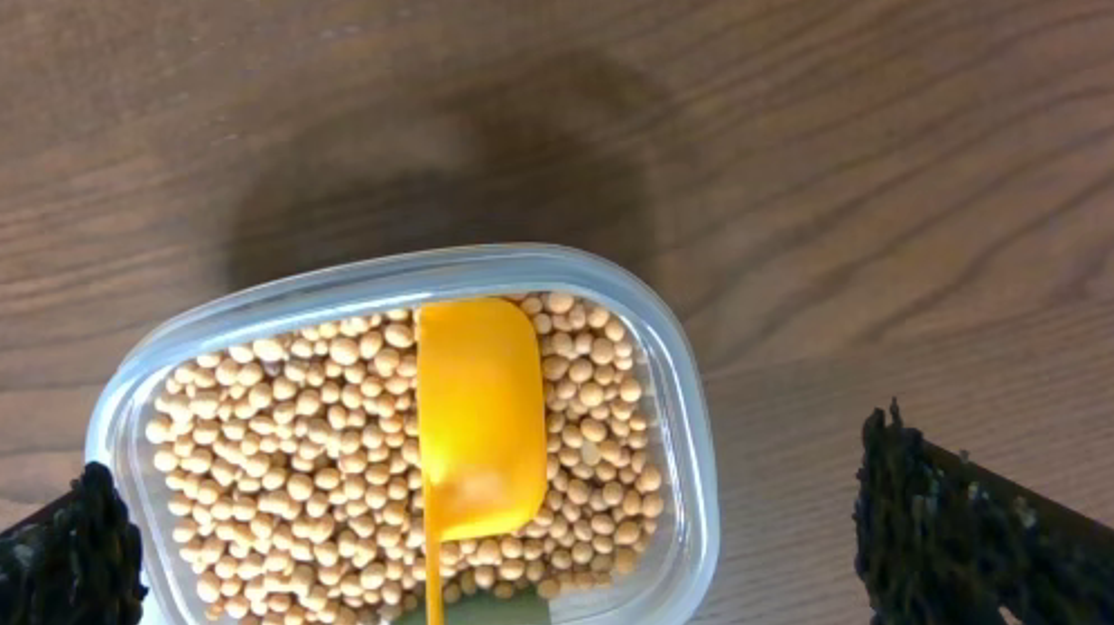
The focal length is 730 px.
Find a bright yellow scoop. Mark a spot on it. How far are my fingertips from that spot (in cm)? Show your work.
Where the fingertips would meet: at (467, 521), depth ≈ 9.5 cm
Bright yellow scoop: at (478, 359), depth ≈ 19.1 cm
Forward = object depth − fingertip depth = 19.1 − 9.5 = 9.6 cm
Right of the fingertips ≈ 0.3 cm
Down from the fingertips ≈ -0.7 cm
Total distance = √(forward² + right² + down²) = √(9.6² + 0.3² + (-0.7)²) = 9.6 cm
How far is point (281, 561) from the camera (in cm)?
20.9
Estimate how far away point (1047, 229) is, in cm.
24.5
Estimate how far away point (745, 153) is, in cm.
24.2
